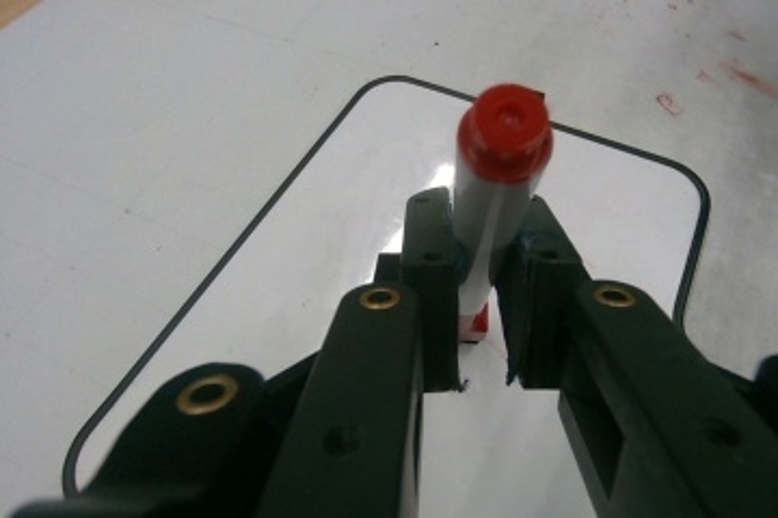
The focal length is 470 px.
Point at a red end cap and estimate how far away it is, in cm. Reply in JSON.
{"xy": [502, 132], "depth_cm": 6.7}
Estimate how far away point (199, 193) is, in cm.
19.9
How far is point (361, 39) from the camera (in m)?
0.246
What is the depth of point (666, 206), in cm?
18.4
